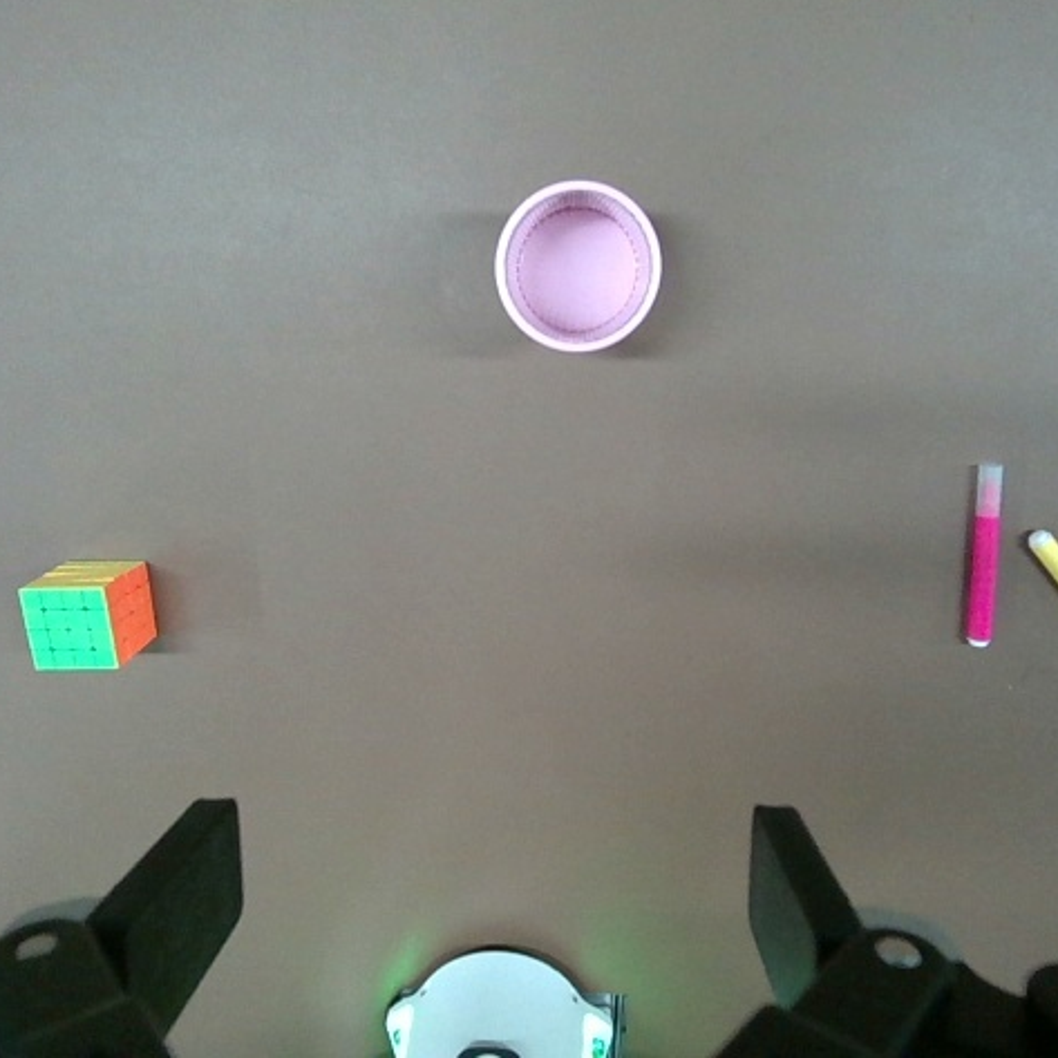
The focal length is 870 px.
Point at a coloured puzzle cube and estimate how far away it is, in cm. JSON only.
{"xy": [88, 611], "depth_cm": 57.7}
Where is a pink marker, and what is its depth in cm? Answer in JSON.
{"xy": [987, 475], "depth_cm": 58.8}
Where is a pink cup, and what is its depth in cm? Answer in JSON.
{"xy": [580, 258], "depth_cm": 55.5}
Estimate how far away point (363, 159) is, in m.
0.548
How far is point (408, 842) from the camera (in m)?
0.686
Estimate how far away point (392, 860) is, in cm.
69.1
